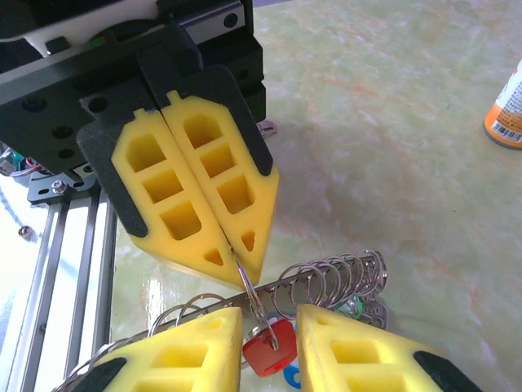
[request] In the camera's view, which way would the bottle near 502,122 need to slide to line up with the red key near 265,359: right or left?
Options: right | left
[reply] left
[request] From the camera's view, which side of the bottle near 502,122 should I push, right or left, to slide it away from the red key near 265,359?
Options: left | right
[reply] left
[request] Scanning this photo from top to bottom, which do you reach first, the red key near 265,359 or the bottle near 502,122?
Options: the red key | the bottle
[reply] the bottle
